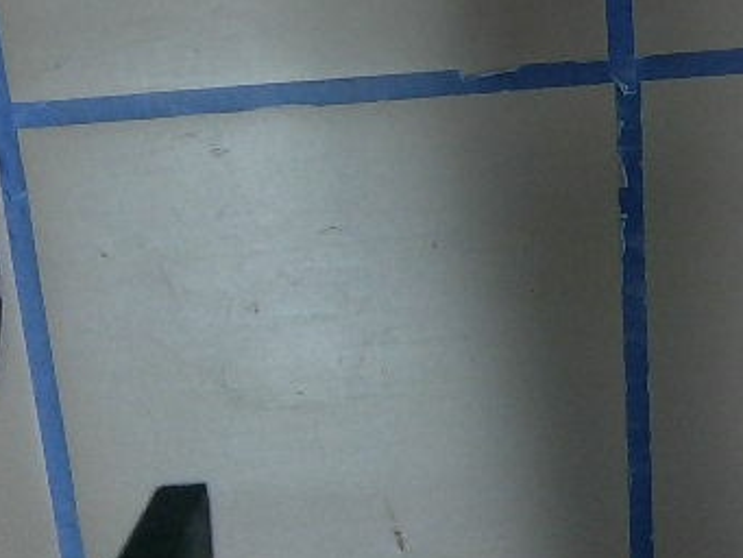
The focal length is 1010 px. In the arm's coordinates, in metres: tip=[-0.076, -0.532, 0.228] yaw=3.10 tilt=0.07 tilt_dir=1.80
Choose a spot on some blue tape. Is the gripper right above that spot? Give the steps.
Blue tape: at (68, 548)
Spot straight below the gripper: (460, 177)
Error right in the picture ~ -0.169 m
Error up in the picture ~ -0.158 m
Picture right, in the arm's axes = (cos(yaw), sin(yaw)) = (cos(3.10), sin(3.10)) = (-0.999, 0.042)
Picture up, in the arm's axes = (-sin(yaw), cos(yaw)) = (-0.042, -0.999)
Move = error right * picture right + error up * picture up = -0.169 * (-0.999, 0.042) + (-0.158) * (-0.042, -0.999) = (0.175, 0.151) m
New position = tip + move = (-0.076, -0.532) + (0.175, 0.151) = (0.099, -0.381) m
Distance to move = sqrt(0.175**2 + 0.151**2) = 0.231 m
Lined up (within 0.02 m)? 0.231 >= 0.02, so no
